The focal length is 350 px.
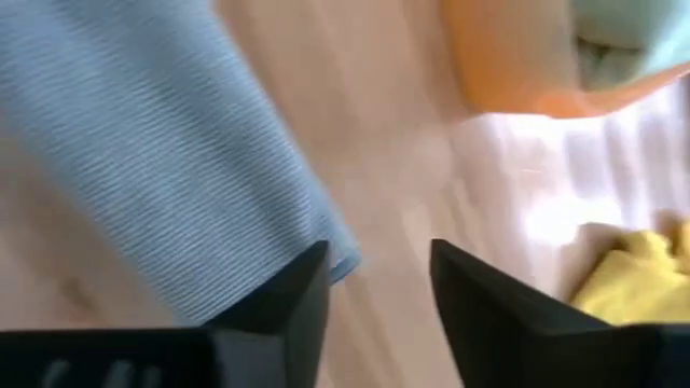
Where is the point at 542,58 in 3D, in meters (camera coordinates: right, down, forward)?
(0.083, -0.059, 0.149)

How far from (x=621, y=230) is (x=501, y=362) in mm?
282

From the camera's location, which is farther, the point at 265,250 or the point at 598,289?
the point at 598,289

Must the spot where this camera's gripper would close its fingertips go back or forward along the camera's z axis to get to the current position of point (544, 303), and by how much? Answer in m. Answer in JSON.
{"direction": "back", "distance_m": 0.043}

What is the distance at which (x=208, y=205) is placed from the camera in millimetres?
118

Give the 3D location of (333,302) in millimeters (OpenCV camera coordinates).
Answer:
(-8, 52, 172)

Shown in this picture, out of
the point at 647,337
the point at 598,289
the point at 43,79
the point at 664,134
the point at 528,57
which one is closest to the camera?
the point at 647,337

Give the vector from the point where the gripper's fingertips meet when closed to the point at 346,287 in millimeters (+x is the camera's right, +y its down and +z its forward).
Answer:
(-12, 27, 65)

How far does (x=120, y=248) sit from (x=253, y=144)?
55 mm

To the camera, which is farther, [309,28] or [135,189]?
[309,28]

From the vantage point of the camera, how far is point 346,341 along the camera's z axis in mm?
177

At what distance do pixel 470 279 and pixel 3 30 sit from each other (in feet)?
0.460

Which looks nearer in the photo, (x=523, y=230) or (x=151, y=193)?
(x=151, y=193)

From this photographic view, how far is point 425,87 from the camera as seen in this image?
0.184 m

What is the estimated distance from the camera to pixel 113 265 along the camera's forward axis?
0.429ft

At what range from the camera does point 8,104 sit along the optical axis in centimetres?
10.1

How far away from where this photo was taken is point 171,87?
11.4 cm

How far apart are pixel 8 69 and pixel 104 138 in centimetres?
2.9

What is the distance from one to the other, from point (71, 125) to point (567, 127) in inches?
10.56

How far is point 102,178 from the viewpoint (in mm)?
107

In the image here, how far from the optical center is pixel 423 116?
0.608ft

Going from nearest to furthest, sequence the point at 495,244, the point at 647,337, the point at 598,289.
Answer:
the point at 647,337, the point at 495,244, the point at 598,289

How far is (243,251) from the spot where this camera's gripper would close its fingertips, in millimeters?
49

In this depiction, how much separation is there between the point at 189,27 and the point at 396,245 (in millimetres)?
133

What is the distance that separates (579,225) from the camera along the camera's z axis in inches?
9.93

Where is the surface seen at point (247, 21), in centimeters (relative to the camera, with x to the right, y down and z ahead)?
(-4.2, -7.2, 14.3)

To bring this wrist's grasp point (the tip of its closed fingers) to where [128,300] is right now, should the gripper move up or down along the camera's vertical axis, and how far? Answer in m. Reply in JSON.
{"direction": "down", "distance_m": 0.022}
